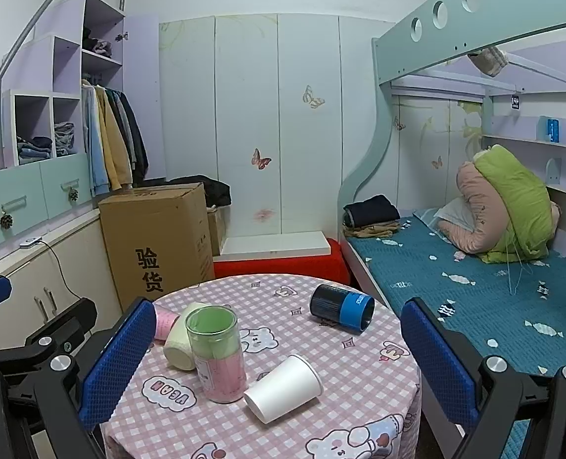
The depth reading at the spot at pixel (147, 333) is 10.8cm.
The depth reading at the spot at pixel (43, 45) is 83.0cm.
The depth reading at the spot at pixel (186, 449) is 29.9cm.
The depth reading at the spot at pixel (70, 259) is 99.1cm.
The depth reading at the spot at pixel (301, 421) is 34.9cm.
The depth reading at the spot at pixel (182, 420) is 34.6cm.
